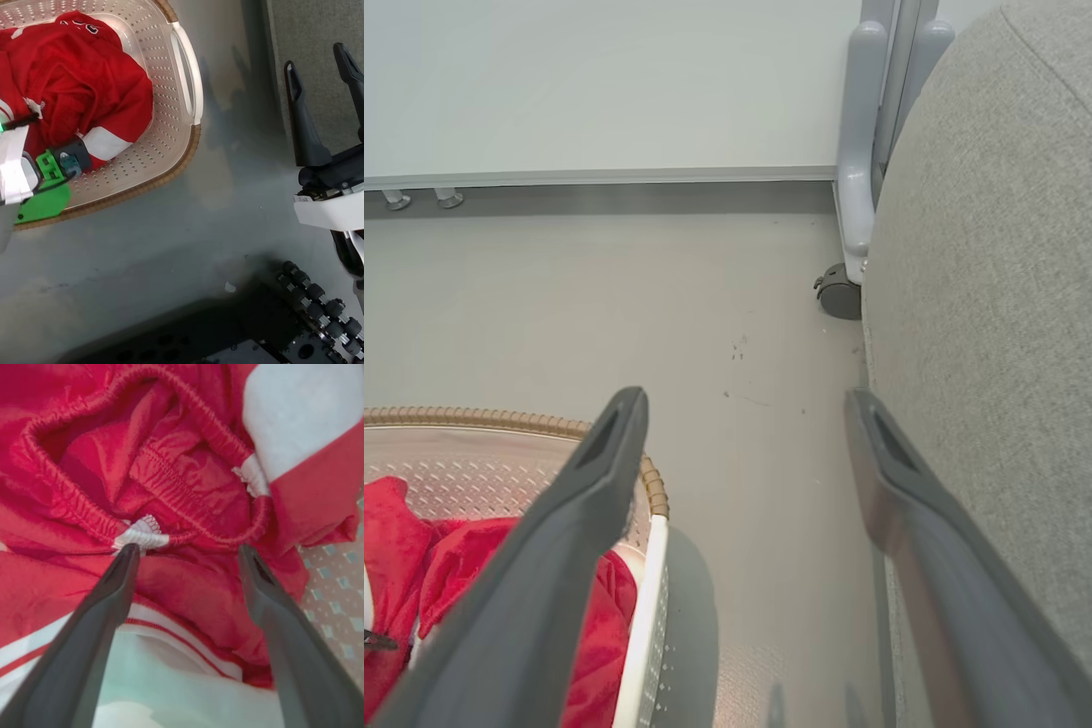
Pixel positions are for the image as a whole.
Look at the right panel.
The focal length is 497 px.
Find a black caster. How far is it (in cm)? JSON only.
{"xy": [837, 296], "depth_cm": 53.8}
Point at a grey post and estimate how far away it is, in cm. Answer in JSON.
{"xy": [863, 130], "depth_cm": 56.7}
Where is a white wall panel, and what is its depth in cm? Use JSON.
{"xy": [484, 82], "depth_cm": 56.9}
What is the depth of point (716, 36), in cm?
51.9
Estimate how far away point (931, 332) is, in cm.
22.5
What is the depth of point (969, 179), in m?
0.218
